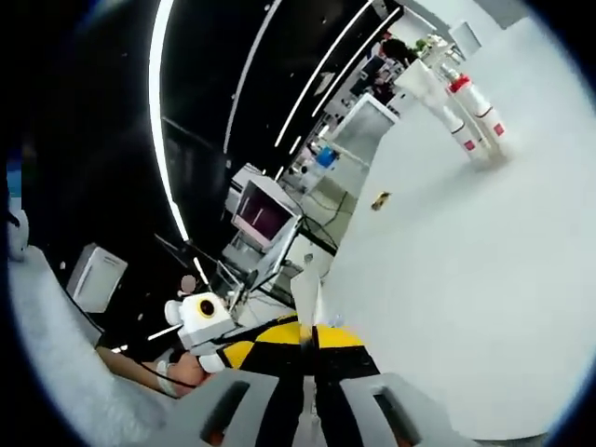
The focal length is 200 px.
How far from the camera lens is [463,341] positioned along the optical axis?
0.400 ft

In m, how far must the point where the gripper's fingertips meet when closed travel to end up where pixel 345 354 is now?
0.055

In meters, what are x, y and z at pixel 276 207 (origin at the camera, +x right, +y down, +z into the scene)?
(-0.127, -0.098, 0.721)

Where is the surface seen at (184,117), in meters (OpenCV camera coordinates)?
(-1.673, -1.545, 1.894)

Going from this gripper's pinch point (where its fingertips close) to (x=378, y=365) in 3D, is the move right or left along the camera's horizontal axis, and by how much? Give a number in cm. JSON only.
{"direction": "right", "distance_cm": 7.3}

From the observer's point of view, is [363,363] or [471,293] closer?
[363,363]

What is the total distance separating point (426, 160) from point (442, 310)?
1.197 feet

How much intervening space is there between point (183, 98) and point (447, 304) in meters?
2.822

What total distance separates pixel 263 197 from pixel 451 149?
24.65 inches

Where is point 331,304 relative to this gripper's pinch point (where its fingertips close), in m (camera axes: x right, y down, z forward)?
(0.035, 0.097, 0.272)

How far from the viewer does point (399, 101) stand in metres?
1.639

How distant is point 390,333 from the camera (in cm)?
21.5

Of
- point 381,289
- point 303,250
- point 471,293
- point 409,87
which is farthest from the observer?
point 303,250

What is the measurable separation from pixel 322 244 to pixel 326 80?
5.183 metres

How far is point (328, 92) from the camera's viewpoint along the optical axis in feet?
14.095

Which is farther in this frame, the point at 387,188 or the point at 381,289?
the point at 387,188

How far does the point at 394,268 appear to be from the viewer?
0.295m

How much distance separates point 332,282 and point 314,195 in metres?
3.406

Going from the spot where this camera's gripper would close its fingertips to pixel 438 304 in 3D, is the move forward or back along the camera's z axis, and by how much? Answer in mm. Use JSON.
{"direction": "forward", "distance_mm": 51}

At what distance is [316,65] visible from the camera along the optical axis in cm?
324.6

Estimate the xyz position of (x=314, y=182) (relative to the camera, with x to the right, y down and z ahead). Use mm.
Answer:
(71, -888, 3388)

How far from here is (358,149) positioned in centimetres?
116.7

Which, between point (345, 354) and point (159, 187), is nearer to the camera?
point (345, 354)

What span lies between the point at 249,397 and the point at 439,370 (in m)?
0.181

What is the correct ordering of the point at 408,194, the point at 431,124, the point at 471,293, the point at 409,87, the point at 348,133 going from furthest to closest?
the point at 348,133
the point at 431,124
the point at 408,194
the point at 409,87
the point at 471,293

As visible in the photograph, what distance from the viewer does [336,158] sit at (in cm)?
269.5

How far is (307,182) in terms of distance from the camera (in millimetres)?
3501
